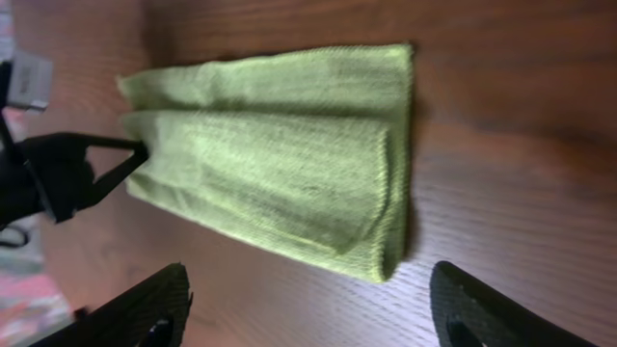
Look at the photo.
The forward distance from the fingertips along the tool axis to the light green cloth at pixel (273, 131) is 11.2 centimeters.
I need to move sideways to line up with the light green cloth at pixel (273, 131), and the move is 2.0 centimeters to the left.
